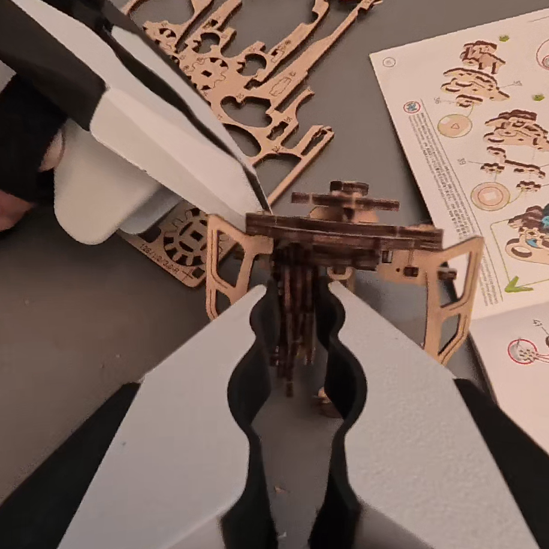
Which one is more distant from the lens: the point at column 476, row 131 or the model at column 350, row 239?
the point at column 476, row 131
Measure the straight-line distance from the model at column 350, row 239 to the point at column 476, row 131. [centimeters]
roughly 12.3 cm
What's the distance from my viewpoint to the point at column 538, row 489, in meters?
roughly 0.067 m
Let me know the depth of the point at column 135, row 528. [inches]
roughly 2.6 in
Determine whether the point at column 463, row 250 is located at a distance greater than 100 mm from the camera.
yes
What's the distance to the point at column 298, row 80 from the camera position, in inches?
roughly 9.9 in
